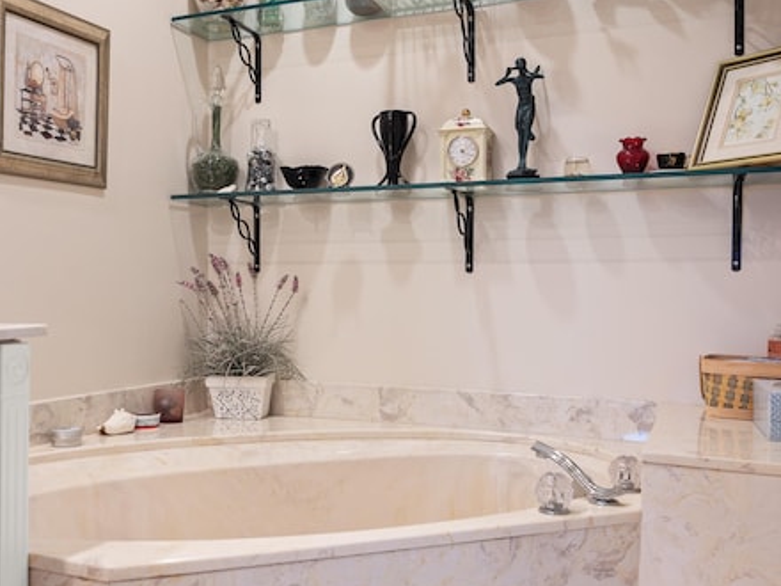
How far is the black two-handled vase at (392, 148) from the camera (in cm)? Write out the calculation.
Edges: (394, 109), (394, 186)
Actual span ≈ 22.9 cm
Apparent span = 186 - 109 = 77 px
Focal length ≈ 810 px
Distance = focal length * actual span / apparent span = 810 * 22.9 / 77 = 240.9 cm
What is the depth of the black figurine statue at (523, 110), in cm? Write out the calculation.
Edges: (521, 57), (514, 179)
Actual span ≈ 33.5 cm
Apparent span = sqrt((521 - 514)^2 + (179 - 57)^2) = 122 px
Distance = focal length * actual span / apparent span = 810 * 33.5 / 122 = 222.4 cm
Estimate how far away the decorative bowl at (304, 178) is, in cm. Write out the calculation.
Edges: (280, 171), (328, 169)
Actual span ≈ 15.0 cm
Apparent span = sqrt((328 - 280)^2 + (171 - 169)^2) = 48 px
Distance = focal length * actual span / apparent span = 810 * 15.0 / 48 = 253.1 cm
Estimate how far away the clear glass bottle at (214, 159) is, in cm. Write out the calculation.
Edges: (216, 68), (216, 192)
Actual span ≈ 39.9 cm
Apparent span = 192 - 68 = 124 px
Distance = focal length * actual span / apparent span = 810 * 39.9 / 124 = 260.6 cm
